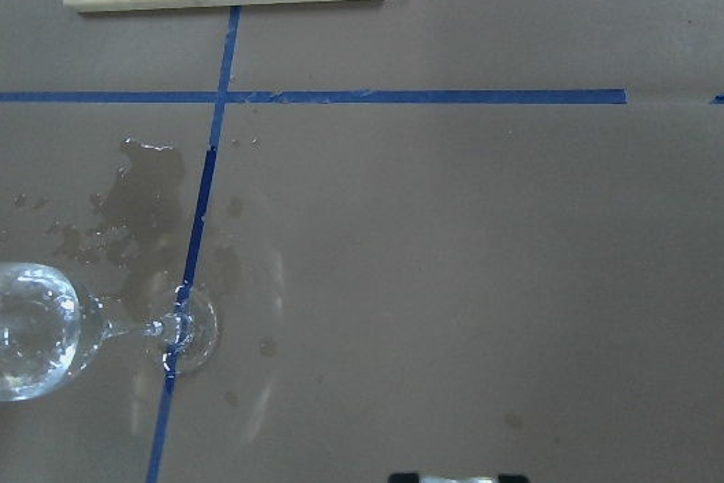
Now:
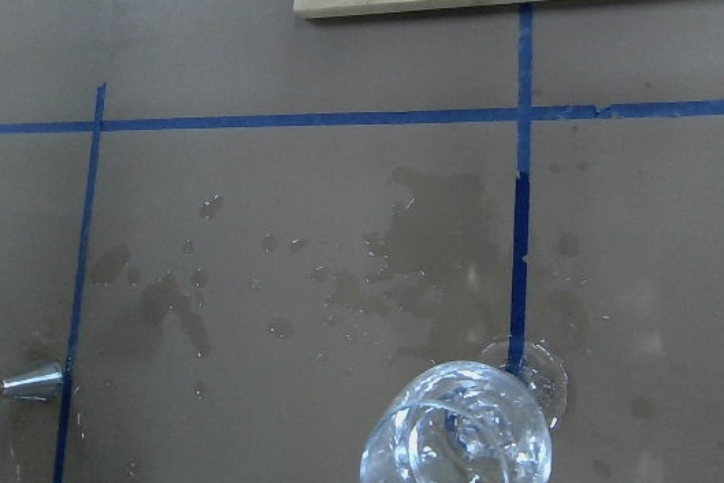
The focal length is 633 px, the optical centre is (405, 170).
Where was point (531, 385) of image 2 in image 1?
[190, 325]
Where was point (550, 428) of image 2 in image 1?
[199, 362]
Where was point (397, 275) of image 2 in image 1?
[109, 231]
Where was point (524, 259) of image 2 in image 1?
[202, 218]
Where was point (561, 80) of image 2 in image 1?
[251, 70]
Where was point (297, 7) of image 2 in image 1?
[66, 1]
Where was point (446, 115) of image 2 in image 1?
[165, 97]
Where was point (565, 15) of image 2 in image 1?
[261, 18]
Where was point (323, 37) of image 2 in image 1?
[88, 29]
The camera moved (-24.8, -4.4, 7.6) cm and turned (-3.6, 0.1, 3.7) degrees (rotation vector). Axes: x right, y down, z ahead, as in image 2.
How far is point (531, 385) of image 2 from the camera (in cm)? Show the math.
Same point in image 1: (190, 325)
Lens distortion: small
Corrected for the turn = (190, 325) rotated by (3.6, -0.1, -3.7) degrees = (201, 297)
Parallax in x = 201 - 531 = -330 px
Pixels from centre = 201 - 405 = -204 px
Depth = (focal length * move right - pixels from centre * move ahead) / parallax = (633 * (-24.8) - (-204) * 7.6) / (-330) = (-15698.4 - (-1550.4)) / (-330) = -14148 / (-330) = 42.9 cm
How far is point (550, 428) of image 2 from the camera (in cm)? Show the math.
Same point in image 1: (199, 362)
Lens distortion: small
Corrected for the turn = (199, 362) rotated by (3.6, -0.1, -3.7) degrees = (213, 332)
Parallax in x = 213 - 550 = -337 px
Pixels from centre = 213 - 405 = -192 px
Depth = (focal length * move right - pixels from centre * move ahead) / parallax = (633 * (-24.8) - (-192) * 7.6) / (-337) = (-15698.4 - (-1459.2)) / (-337) = -14239.2 / (-337) = 42.3 cm
